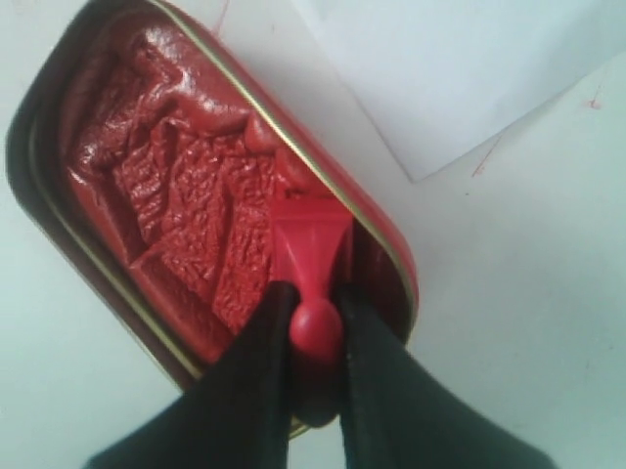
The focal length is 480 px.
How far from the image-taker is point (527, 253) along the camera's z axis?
0.178 meters

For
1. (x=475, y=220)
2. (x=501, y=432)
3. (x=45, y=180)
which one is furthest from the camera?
(x=475, y=220)

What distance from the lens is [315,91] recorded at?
0.566 feet

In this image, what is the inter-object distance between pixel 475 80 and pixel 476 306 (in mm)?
83

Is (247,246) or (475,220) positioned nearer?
(247,246)

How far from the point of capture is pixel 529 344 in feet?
0.603

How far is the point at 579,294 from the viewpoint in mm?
180

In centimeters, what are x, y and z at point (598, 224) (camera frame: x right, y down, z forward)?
(10.3, 0.4, 17.6)

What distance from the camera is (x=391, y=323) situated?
136 millimetres

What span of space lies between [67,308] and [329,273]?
0.436ft

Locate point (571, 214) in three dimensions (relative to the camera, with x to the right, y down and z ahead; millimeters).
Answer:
(94, 1, 176)

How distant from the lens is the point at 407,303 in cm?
13.5

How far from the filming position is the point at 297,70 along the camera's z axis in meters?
0.171

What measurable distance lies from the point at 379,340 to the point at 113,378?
145 mm

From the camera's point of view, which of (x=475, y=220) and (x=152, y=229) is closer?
(x=152, y=229)

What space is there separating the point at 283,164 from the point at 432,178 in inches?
2.53

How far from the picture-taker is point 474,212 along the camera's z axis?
0.177 m

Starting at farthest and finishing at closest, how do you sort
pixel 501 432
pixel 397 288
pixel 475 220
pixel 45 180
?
1. pixel 475 220
2. pixel 45 180
3. pixel 397 288
4. pixel 501 432

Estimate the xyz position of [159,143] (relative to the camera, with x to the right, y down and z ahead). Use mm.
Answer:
(-46, -21, 148)

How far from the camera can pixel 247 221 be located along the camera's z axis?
14.6 centimetres

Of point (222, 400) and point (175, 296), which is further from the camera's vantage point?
point (175, 296)

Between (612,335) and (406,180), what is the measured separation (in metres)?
0.097

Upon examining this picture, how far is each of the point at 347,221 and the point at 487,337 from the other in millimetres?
103
